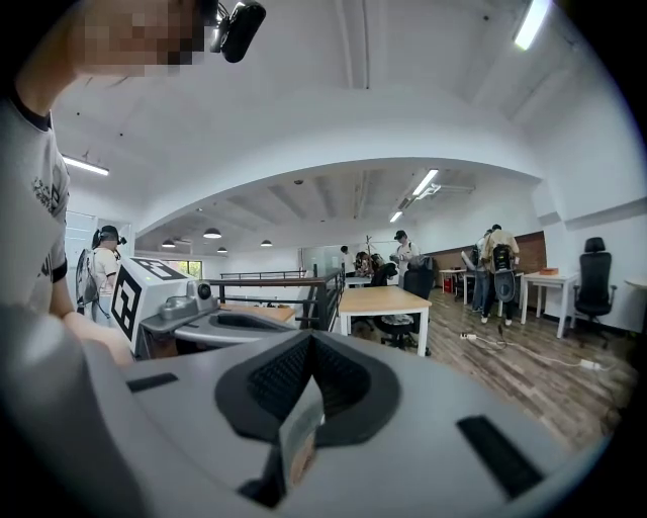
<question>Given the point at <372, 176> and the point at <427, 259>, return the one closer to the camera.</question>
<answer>The point at <427, 259></answer>
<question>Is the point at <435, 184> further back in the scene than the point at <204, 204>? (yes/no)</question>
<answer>Yes</answer>
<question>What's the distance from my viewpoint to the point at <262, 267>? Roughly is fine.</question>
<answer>641 centimetres</answer>
